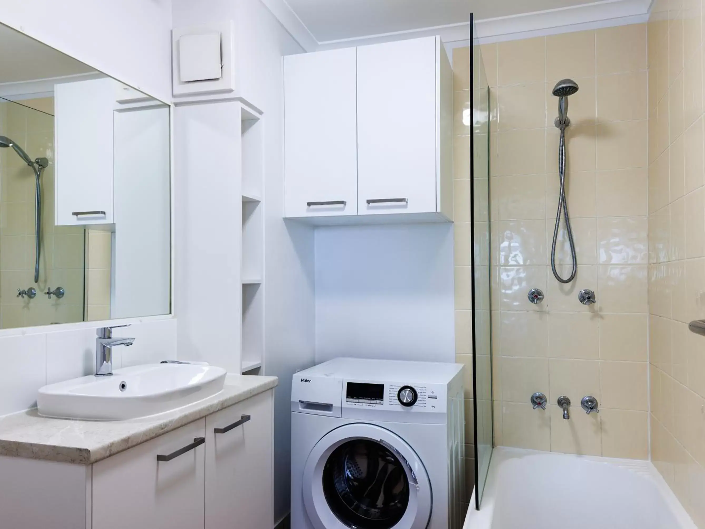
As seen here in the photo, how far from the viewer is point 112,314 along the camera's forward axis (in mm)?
1866

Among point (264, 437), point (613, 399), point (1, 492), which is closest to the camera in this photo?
point (1, 492)

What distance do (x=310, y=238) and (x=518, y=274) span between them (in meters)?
1.08

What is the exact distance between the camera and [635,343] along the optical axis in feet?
7.64

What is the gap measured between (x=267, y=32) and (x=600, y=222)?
1746 mm

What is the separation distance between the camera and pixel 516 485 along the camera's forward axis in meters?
2.23

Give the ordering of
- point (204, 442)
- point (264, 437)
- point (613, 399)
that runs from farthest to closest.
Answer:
point (613, 399), point (264, 437), point (204, 442)

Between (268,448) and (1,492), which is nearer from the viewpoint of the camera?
(1,492)

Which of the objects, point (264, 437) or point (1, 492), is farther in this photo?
point (264, 437)

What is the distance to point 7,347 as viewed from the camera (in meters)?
1.46

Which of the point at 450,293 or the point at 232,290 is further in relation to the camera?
the point at 450,293

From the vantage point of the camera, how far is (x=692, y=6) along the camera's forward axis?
164 cm

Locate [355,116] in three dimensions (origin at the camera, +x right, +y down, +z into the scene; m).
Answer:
(0.01, -0.67, 2.36)

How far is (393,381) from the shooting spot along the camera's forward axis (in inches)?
81.3

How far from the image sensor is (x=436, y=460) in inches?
77.2

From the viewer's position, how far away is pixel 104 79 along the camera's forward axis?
182 centimetres

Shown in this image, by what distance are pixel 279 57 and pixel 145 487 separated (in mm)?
1914

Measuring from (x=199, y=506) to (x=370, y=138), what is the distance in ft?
5.26

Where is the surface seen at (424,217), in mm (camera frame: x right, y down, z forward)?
(345, -224, 2465)

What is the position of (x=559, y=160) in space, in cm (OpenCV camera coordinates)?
(97, -48, 241)

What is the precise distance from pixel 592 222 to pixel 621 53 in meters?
0.79

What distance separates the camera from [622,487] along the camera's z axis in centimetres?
215

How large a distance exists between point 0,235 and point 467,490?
2222 millimetres
